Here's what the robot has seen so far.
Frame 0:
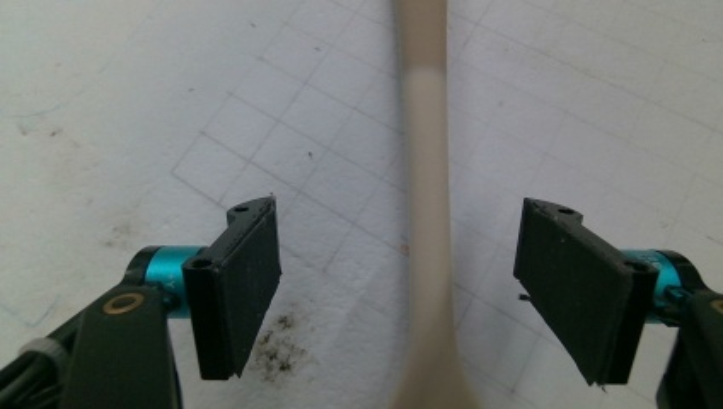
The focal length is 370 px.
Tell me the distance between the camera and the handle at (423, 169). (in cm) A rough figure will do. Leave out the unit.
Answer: 14
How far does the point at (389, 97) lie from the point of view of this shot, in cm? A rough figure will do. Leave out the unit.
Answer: 15
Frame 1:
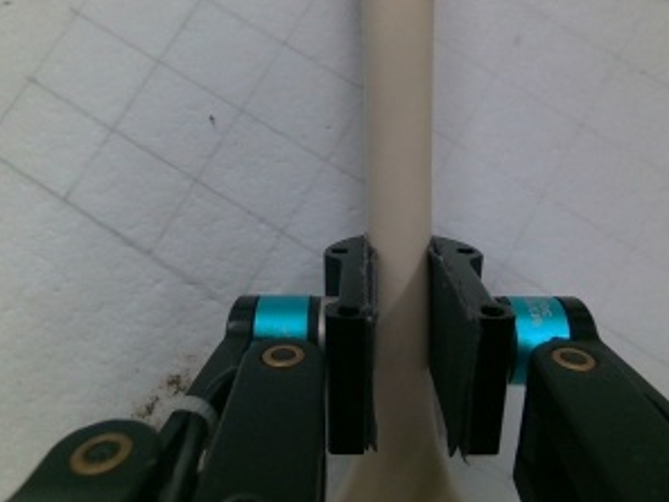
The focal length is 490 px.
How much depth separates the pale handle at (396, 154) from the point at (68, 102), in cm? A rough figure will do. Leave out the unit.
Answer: 3
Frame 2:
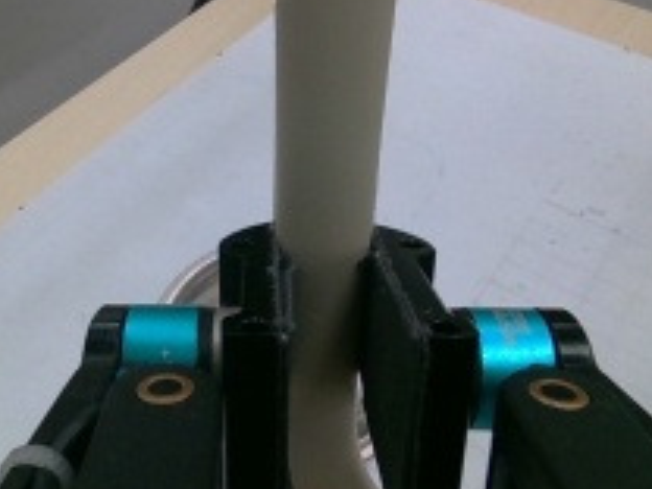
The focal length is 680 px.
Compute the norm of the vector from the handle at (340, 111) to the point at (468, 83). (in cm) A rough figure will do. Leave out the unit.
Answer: 46
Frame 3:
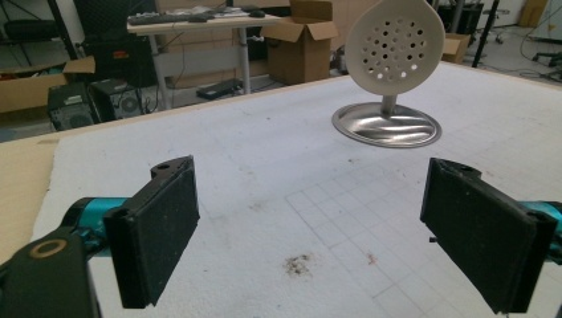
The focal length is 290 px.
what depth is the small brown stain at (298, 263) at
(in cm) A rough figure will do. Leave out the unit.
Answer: 21
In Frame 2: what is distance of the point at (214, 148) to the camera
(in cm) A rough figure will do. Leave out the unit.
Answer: 46
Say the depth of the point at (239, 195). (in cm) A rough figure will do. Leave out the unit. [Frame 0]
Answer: 14
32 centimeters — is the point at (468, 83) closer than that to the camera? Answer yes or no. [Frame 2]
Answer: no
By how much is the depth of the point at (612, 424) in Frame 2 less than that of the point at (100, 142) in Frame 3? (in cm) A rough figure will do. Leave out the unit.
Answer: 31
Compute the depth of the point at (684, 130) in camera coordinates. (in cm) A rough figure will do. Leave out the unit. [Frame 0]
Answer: 14
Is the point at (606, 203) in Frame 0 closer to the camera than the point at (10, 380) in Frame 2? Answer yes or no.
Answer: yes
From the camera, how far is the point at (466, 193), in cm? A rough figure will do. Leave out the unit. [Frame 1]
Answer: 11
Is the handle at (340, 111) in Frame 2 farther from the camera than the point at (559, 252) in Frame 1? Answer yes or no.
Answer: no
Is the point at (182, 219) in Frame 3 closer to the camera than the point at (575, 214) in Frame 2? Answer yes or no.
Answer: yes
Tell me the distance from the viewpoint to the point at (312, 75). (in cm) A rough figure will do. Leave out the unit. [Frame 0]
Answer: 15
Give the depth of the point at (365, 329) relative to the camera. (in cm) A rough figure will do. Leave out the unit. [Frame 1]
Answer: 7
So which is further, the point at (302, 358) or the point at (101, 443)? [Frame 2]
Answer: point at (302, 358)
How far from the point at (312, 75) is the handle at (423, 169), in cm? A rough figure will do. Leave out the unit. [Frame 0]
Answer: 6
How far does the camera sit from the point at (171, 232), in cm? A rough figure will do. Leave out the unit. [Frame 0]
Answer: 14
